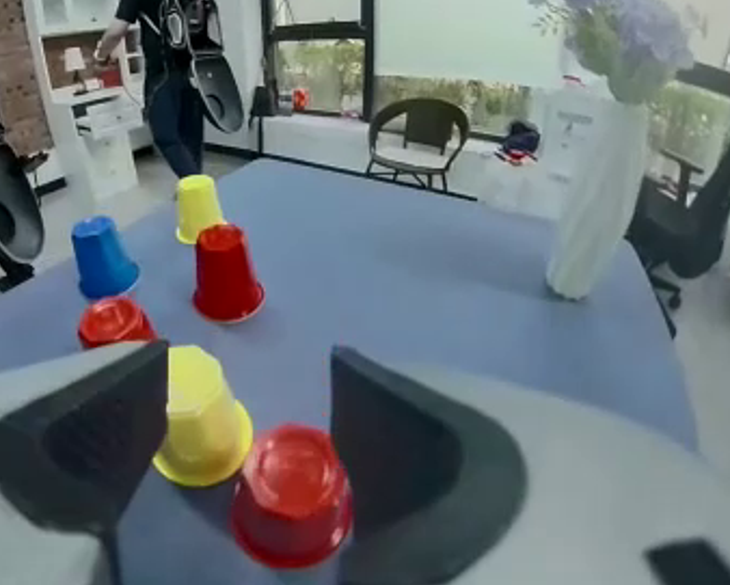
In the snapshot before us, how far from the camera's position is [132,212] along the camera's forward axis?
170.0cm

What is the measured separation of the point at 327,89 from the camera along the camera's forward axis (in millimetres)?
2250

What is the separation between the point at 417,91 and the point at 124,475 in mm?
2504

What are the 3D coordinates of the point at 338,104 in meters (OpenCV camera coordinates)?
(-0.142, -1.449, 2.297)

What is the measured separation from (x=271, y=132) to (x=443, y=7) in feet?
5.154

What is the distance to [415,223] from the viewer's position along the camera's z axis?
19.31 inches

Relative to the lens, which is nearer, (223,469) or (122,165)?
(223,469)

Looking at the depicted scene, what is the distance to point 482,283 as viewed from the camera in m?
0.403

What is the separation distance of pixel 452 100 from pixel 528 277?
6.954 feet

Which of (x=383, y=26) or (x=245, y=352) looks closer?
(x=245, y=352)

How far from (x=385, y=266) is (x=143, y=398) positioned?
0.346 meters

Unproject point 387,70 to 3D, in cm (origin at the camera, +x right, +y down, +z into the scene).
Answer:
(25.5, -152.1, 201.1)

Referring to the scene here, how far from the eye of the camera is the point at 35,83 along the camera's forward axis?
1205mm

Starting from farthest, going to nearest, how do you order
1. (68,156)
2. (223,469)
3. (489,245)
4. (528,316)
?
(68,156)
(489,245)
(528,316)
(223,469)

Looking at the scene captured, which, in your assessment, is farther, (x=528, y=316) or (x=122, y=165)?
(x=122, y=165)

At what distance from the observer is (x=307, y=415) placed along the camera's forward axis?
0.846 ft

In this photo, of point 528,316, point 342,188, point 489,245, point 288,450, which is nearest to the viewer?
point 288,450

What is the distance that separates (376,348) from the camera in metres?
0.316

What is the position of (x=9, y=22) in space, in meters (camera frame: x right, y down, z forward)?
(-2.301, -1.702, 0.788)

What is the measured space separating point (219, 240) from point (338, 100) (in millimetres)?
2464

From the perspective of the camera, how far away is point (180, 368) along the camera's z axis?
0.177 meters

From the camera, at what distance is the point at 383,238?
45.3 centimetres

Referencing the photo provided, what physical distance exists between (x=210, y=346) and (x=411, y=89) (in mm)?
2353
